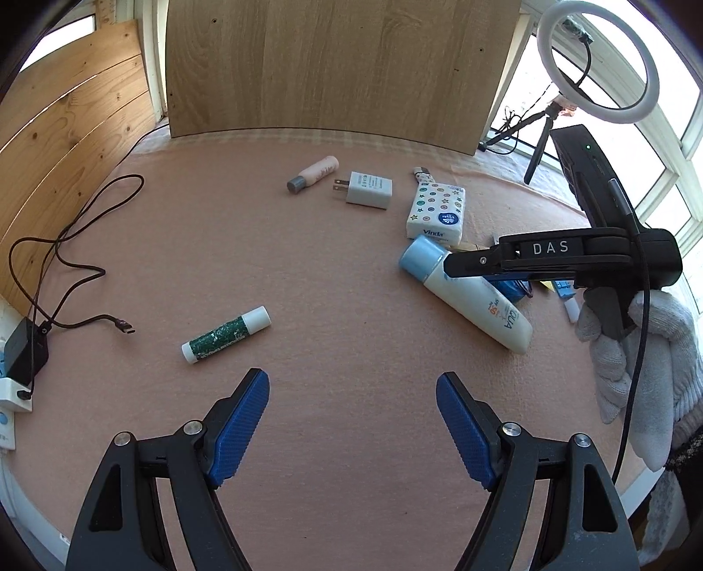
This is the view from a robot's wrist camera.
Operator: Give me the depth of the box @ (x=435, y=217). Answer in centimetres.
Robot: 24.3
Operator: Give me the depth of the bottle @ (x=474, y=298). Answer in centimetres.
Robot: 21.4
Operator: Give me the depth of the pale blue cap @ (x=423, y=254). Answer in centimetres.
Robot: 22.1
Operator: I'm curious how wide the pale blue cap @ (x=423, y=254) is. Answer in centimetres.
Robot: 2.8
